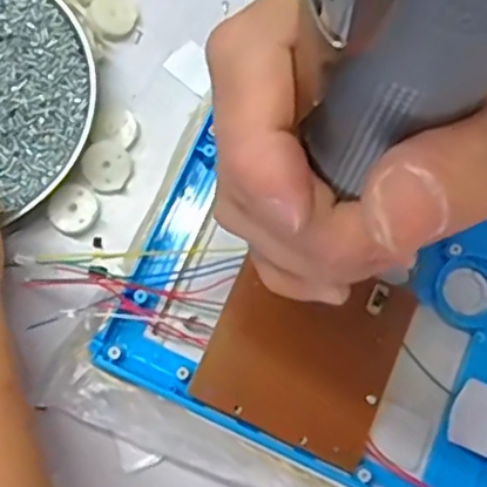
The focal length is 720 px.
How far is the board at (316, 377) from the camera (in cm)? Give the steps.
Edges: (376, 280), (314, 456)
Actual size: about 7.6 cm
Apparent size = sqrt((376 - 314)^2 + (456 - 280)^2) = 187 px
Depth = focal length * actual size / apparent size = 720 * 7.6 / 187 = 29.3 cm
